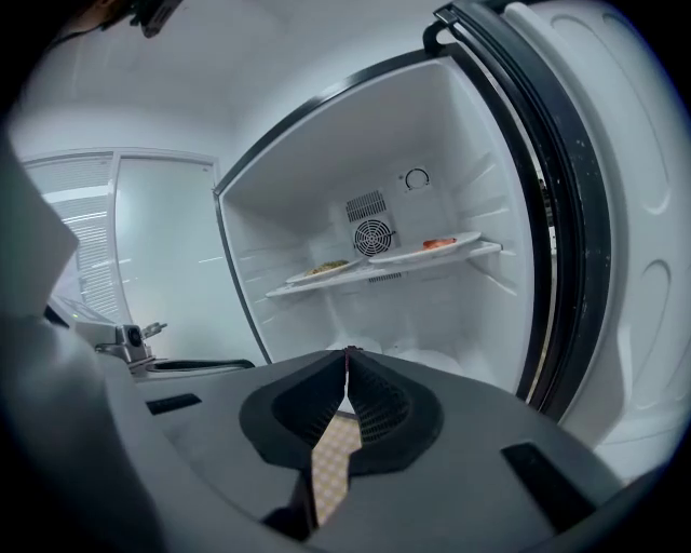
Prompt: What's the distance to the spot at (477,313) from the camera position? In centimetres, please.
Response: Roughly 24.7 centimetres.

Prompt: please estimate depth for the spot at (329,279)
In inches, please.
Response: Roughly 8.9 inches.

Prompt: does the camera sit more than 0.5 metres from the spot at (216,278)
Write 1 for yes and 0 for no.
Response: 1

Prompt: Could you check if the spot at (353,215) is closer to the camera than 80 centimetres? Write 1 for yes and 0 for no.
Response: 1

